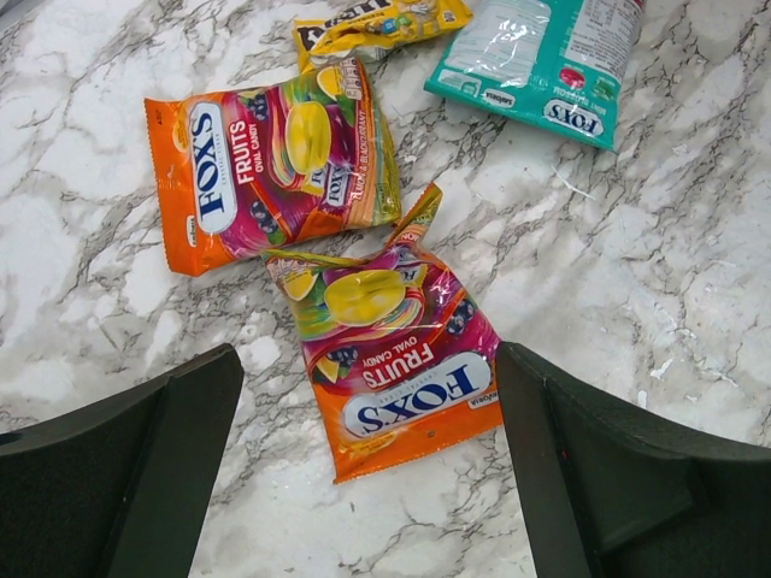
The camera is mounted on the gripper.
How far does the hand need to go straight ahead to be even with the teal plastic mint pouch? Approx. 24.0 centimetres.
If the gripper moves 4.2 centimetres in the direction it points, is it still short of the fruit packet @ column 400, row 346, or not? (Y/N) Y.
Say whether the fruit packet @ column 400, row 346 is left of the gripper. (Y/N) N.
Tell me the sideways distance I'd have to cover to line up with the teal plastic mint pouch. 11.2 centimetres right.
